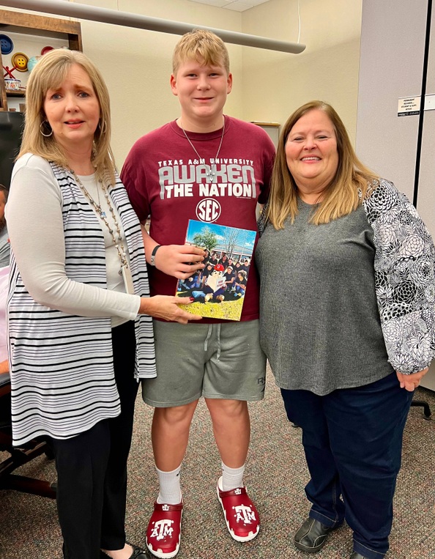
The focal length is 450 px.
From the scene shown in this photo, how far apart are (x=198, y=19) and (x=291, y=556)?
16.6ft

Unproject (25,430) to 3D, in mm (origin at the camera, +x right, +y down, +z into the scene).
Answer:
(-504, 397, 1178)

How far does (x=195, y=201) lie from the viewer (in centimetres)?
142

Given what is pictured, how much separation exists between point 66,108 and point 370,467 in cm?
135

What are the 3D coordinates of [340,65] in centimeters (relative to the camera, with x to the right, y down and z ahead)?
(115, -200, 418)

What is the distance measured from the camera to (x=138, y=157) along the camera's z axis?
145 cm

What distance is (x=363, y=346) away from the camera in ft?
4.33

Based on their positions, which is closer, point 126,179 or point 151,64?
point 126,179

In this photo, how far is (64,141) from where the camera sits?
1168 millimetres

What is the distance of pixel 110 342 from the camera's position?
122 centimetres

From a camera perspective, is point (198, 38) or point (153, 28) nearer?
point (198, 38)

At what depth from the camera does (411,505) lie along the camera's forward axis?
6.02ft

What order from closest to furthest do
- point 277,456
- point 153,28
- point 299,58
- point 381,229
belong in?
1. point 381,229
2. point 277,456
3. point 153,28
4. point 299,58

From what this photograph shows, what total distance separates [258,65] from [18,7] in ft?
9.20

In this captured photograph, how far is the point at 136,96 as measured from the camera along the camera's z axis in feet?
15.4

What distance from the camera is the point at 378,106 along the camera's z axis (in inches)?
101

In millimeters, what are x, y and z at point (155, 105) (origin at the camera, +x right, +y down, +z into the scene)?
(-668, -1881, 4832)

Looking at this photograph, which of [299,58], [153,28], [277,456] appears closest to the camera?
[277,456]

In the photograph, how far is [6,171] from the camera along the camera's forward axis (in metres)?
2.48

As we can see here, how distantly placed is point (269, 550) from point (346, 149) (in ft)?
4.62

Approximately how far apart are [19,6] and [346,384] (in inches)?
126

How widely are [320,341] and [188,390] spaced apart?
1.67 feet

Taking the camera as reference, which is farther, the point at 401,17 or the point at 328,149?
the point at 401,17
